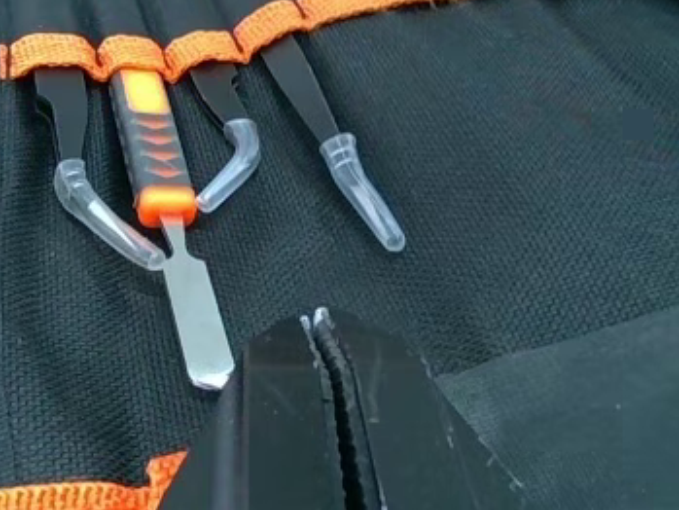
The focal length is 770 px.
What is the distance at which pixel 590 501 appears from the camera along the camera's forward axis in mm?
94

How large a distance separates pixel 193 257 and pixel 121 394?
0.027m

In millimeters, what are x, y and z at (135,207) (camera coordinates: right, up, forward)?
(-33, 8, 122)

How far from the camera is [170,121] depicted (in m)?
0.134

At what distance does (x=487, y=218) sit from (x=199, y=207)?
4.6cm

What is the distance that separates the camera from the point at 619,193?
0.128m

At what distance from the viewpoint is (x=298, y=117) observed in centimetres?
14.0

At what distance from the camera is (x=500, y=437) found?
0.325ft

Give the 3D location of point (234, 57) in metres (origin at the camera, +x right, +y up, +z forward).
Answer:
(-0.021, 0.039, 0.151)

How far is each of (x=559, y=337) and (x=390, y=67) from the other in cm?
6.4

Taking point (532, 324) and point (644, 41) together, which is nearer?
point (532, 324)

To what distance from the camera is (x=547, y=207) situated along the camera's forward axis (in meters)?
0.126

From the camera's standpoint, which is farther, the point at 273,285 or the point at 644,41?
the point at 644,41

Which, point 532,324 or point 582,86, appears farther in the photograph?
point 582,86

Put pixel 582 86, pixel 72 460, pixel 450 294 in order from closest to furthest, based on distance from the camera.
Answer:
pixel 72 460 < pixel 450 294 < pixel 582 86

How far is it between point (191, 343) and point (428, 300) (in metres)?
0.035

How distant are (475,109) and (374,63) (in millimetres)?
22

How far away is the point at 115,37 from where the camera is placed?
14.8 centimetres

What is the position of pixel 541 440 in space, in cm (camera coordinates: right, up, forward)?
(2.5, -2.3, 9.9)

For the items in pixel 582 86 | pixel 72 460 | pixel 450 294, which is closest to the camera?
pixel 72 460

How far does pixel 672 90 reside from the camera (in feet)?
0.485

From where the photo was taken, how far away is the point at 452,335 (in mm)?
111
